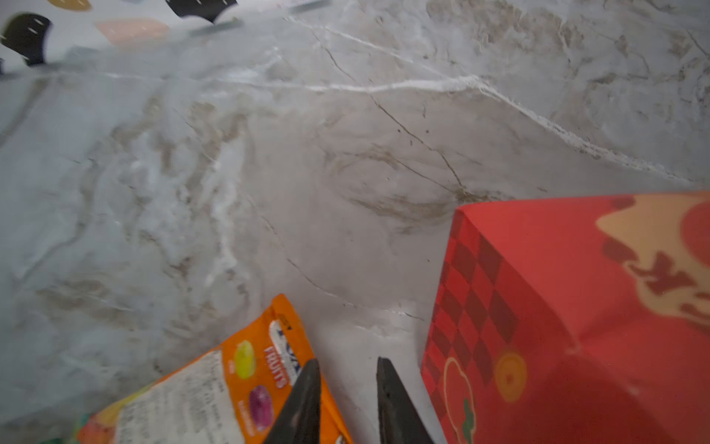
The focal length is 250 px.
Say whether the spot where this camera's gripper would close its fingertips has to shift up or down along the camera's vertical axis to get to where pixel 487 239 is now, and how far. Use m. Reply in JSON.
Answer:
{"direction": "up", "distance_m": 0.049}

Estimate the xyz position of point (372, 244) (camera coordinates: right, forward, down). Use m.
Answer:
(0.016, 0.178, 0.008)

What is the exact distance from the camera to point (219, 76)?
212 millimetres

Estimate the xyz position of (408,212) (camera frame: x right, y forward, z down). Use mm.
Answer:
(43, 184, -14)

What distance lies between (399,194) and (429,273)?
58 mm

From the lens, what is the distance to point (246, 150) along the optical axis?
0.20 meters

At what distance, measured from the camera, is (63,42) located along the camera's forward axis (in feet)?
0.74

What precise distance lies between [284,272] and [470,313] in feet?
0.41

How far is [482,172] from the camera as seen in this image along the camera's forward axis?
192mm

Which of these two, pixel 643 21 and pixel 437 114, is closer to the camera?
pixel 437 114

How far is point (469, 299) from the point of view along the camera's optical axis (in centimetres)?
8.6

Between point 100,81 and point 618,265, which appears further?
point 100,81

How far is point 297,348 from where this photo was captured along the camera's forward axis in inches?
5.63

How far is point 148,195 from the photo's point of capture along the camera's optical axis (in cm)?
18.6

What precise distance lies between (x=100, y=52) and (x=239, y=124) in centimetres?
15.1

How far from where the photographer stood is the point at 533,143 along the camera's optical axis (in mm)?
198

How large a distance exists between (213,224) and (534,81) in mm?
283

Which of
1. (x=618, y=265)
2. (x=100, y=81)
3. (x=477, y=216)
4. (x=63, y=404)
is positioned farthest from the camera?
(x=100, y=81)

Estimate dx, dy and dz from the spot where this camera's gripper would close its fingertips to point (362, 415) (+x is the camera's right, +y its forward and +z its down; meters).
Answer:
(0.009, 0.060, 0.054)

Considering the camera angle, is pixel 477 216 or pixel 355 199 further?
pixel 355 199

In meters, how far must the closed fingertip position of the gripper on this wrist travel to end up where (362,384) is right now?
0.07

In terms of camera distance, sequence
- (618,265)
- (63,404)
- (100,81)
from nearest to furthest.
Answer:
(618,265), (63,404), (100,81)

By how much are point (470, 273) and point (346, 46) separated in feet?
0.72

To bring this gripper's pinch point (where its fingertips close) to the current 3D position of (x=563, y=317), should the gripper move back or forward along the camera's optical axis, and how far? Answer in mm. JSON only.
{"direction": "back", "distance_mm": 41}

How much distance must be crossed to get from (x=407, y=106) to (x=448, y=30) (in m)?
0.09

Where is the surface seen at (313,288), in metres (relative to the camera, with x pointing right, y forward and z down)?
(-0.025, 0.171, 0.035)

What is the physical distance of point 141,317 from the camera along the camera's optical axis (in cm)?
16.6
